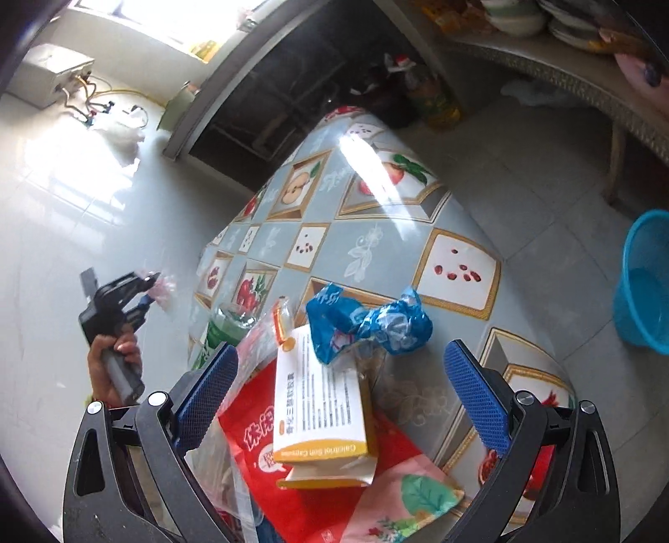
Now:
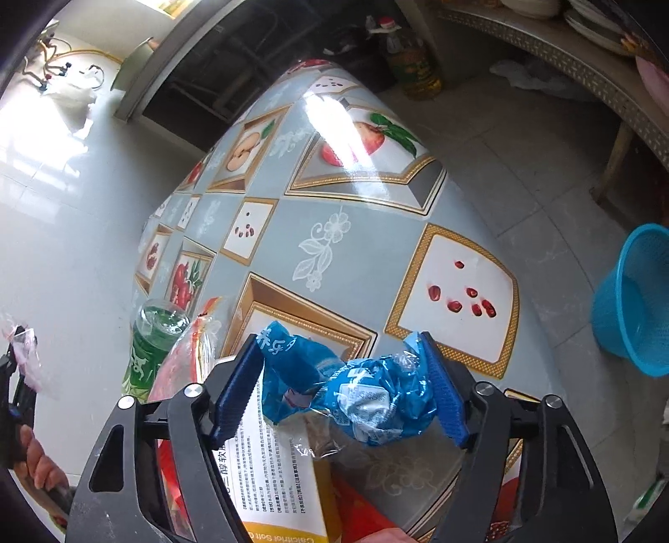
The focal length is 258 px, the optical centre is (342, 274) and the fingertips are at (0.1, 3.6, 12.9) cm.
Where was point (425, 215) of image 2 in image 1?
[431, 223]
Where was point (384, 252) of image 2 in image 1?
[405, 249]
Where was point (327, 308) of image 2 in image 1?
[369, 291]
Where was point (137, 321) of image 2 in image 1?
[214, 317]
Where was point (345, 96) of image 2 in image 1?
[374, 141]
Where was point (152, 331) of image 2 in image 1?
[228, 325]
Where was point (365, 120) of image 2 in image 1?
[390, 161]
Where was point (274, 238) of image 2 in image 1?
[329, 250]
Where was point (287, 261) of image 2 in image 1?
[339, 265]
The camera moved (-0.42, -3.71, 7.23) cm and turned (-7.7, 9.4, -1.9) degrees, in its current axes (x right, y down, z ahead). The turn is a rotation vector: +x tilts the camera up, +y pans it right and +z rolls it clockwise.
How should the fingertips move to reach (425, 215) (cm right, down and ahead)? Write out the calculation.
Match in image 1: (431, 223)
Lens distortion: too large to triangulate
Estimated depth ≈ 14.4 cm
Right of the camera ≈ 4.9 cm
Down from the camera ≈ -3.5 cm
Offset = (right, down, depth) - fingertips = (4.9, -3.5, 14.4) - (0.1, 3.6, 12.9) = (4.8, -7.1, 1.5) cm
Between the fingers? no
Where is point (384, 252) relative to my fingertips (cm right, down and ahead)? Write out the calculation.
Match in image 1: (405, 249)
Lens distortion: small
Without the rotation = (405, 249) rotated by (7.7, -9.4, 1.9) degrees = (364, 216)
Parallax in y = 216 - 252 = -36 px
Pixels from centre = 216 - 274 = -58 px
Depth = (focal length × move down - pixels from centre × move ahead) / parallax = (258 × (-3.71) - (-58) × 7.23) / (-36) = (-957.18 - (-419.34)) / (-36) = -537.84 / (-36) = 14.9 cm
Right of the camera = (x - centre x) × depth / focal length = (384 - 342) × 14.9 / 258 = 2.4 cm
Down from the camera = (y - centre y) × depth / focal length = (252 - 274) × 14.9 / 258 = -1.3 cm
Offset = (right, down, depth) - fingertips = (2.4, -1.3, 14.9) - (0.1, 3.6, 12.9) = (2.3, -4.9, 2.0) cm
Between the fingers? no
